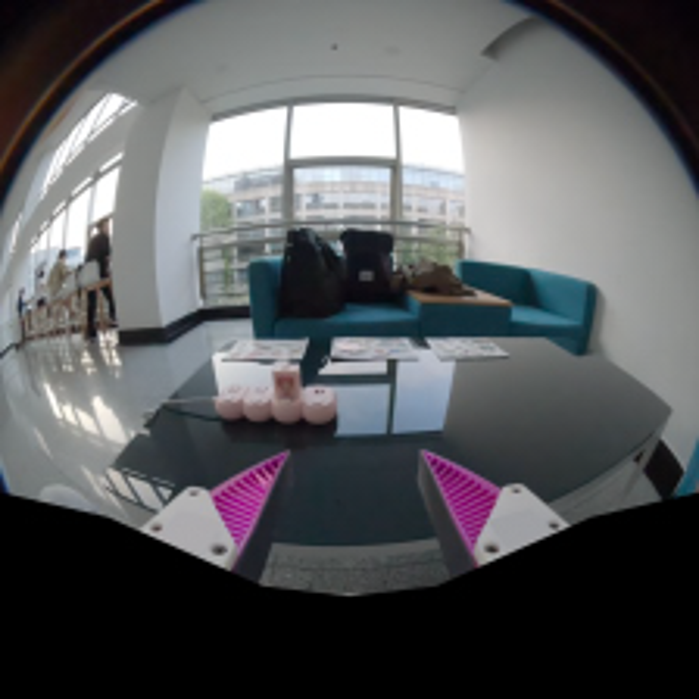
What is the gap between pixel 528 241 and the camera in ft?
5.434

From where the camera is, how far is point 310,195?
280.2 cm

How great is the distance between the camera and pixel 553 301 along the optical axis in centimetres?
134.9

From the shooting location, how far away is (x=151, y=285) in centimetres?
209.1

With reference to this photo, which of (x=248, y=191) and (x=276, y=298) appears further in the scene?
(x=248, y=191)

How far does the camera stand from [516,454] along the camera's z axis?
30.3 cm

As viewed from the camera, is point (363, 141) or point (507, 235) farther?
point (363, 141)

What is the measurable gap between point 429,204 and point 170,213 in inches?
113.75

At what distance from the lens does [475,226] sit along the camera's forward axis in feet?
8.327

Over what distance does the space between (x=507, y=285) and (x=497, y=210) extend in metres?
0.983

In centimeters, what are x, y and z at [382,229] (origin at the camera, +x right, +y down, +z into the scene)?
(35.8, -133.3, 283.9)

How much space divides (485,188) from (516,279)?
1.283 metres

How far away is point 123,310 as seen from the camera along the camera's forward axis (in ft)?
7.014

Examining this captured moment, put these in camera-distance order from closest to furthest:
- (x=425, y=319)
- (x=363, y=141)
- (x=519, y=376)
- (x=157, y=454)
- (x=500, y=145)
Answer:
(x=157, y=454), (x=519, y=376), (x=425, y=319), (x=500, y=145), (x=363, y=141)

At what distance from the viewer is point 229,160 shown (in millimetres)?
2559

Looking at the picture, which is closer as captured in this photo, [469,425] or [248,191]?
[469,425]

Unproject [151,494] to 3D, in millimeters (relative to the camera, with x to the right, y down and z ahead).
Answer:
(-240, 176, 222)

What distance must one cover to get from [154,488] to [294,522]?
0.609ft

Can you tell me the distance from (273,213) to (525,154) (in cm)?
273.4

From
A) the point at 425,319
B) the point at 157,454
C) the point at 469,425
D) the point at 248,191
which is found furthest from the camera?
the point at 248,191

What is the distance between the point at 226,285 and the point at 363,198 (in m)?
1.942

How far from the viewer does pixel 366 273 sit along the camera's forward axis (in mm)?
1420

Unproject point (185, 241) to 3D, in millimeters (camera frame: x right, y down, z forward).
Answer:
(-1893, -1229, 2544)
